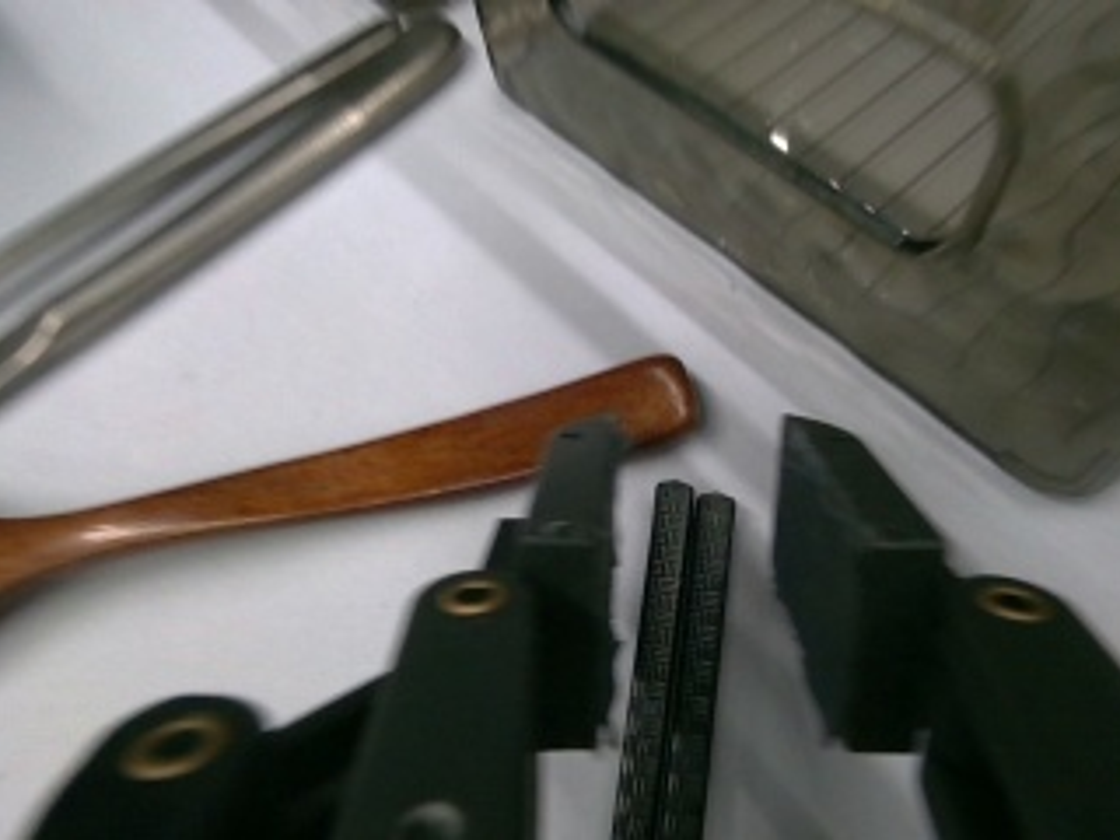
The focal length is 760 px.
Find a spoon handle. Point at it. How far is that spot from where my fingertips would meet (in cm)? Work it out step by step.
Where the fingertips would meet: pixel (682, 464), depth: about 11.2 cm
Spoon handle: pixel (477, 449), depth: about 12.3 cm
Forward = object depth - fingertip depth = 12.3 - 11.2 = 1.1 cm
Right of the fingertips: about -3.2 cm
Down from the fingertips: about -0.2 cm
Straight-line distance = sqrt(forward^2 + right^2 + down^2) = sqrt(1.1^2 + (-3.2)^2 + (-0.2)^2) = 3.4 cm
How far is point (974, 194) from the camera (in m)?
0.090
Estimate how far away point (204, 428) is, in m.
0.138
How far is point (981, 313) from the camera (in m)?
0.102
